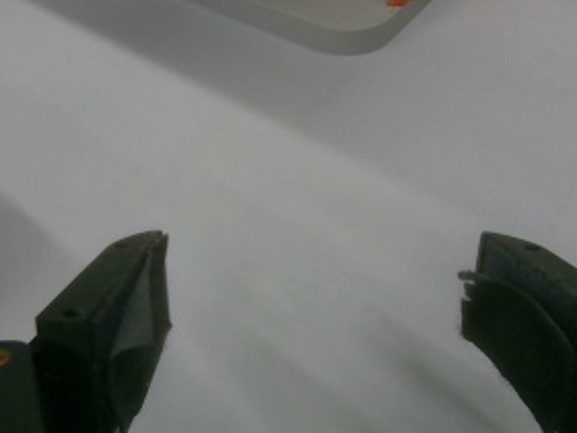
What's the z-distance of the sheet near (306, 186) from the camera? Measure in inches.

6.3 inches

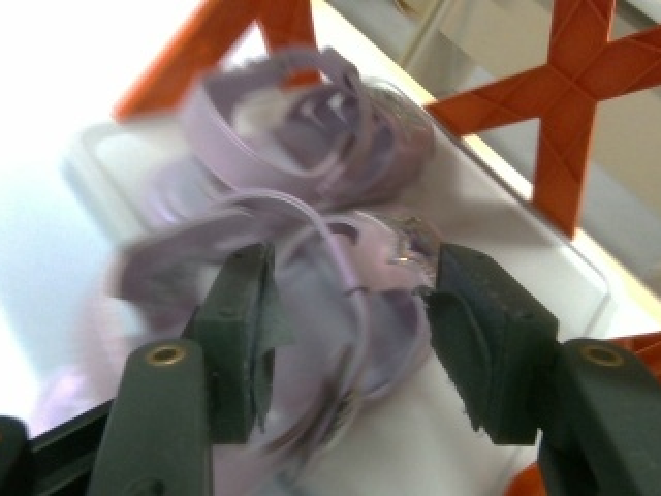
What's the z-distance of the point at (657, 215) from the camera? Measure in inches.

62.0 inches

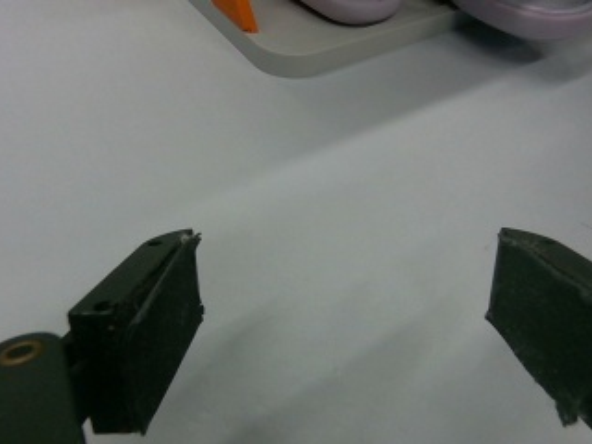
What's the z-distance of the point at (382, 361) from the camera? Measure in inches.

4.6 inches

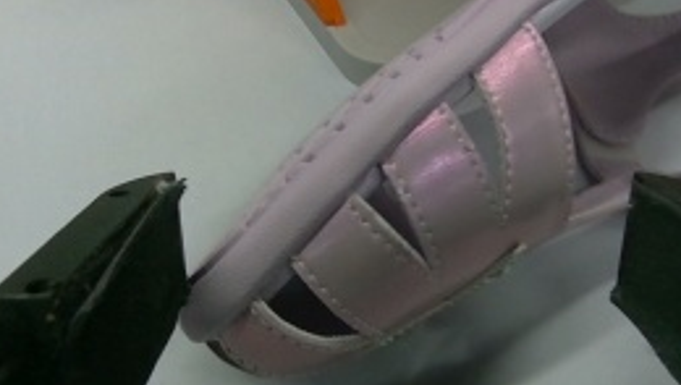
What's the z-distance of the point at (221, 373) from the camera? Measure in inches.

5.4 inches

